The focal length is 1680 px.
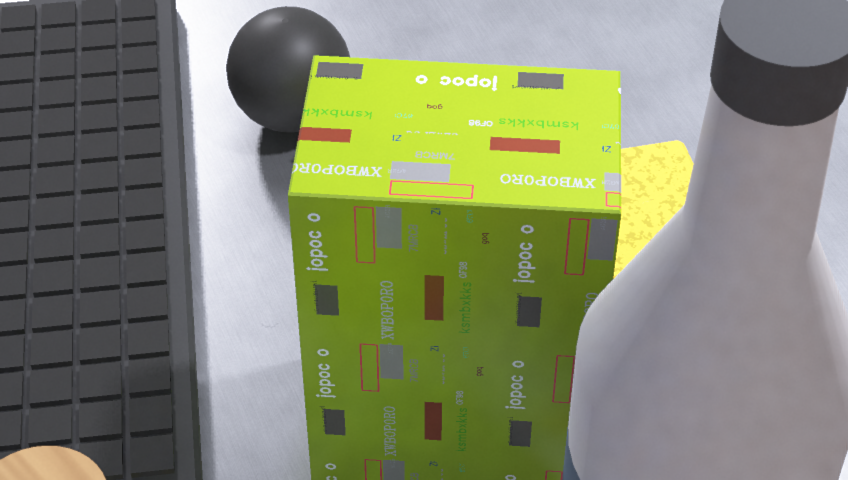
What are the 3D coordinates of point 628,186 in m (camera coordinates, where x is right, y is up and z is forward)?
(0.087, 0.023, 0.715)

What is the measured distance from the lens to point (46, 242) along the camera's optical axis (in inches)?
27.71

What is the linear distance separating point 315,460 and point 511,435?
7.6cm

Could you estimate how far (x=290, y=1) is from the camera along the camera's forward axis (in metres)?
0.839

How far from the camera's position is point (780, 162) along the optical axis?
37.1 centimetres

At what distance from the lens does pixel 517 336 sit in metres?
0.566

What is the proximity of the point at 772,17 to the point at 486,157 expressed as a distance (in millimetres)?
184

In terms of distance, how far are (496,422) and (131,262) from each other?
0.184 m

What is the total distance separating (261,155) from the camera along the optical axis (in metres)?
0.764

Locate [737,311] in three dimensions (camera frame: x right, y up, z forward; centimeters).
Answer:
(7.5, -1.7, 40.0)

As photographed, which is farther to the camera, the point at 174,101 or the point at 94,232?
the point at 174,101

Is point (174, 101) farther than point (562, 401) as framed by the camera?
Yes

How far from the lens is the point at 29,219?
2.352 feet

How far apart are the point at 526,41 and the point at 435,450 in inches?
10.64

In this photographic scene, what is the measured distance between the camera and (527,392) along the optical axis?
1.928 ft

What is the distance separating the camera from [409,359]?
1.901ft

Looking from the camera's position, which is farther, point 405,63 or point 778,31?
point 405,63
